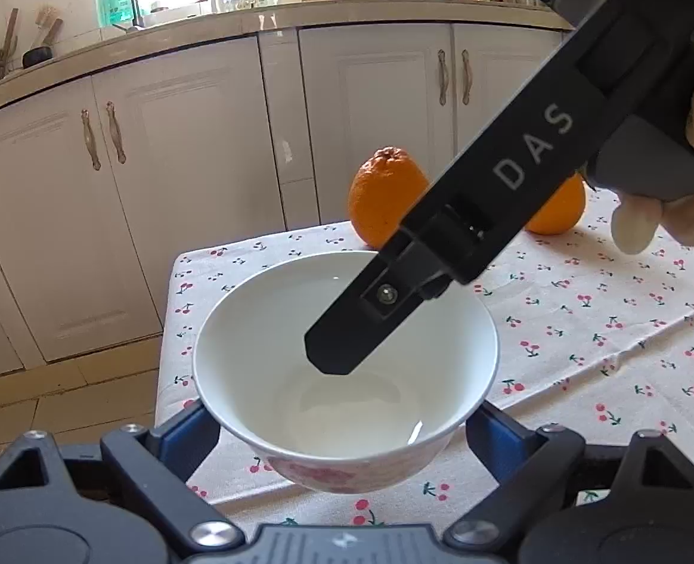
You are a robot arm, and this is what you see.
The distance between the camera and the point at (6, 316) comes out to 36 in.
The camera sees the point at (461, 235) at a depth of 3 in.
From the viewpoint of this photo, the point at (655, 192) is 5 in away.
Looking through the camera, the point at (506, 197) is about 3 in away.
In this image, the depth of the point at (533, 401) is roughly 9 in.
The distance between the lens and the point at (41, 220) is 34 in.
